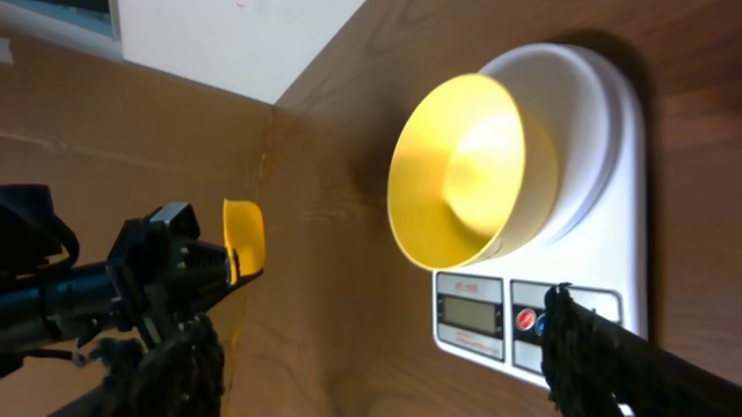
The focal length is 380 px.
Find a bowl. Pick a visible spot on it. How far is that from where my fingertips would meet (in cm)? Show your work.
Where the fingertips would meet: pixel (366, 344), depth ≈ 9.5 cm
Bowl: pixel (465, 174), depth ≈ 27.3 cm
Ahead = object depth − fingertip depth = 27.3 − 9.5 = 17.8 cm
Right of the fingertips ≈ 7.1 cm
Down from the fingertips ≈ -5.8 cm
Straight-line distance = √(ahead² + right² + down²) = √(17.8² + 7.1² + (-5.8)²) = 20.0 cm
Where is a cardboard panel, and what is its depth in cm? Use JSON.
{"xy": [138, 127], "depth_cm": 82.5}
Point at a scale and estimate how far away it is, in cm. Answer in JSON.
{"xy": [609, 127], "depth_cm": 19.1}
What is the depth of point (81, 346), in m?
0.29
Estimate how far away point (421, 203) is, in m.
0.28
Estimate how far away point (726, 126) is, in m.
0.18
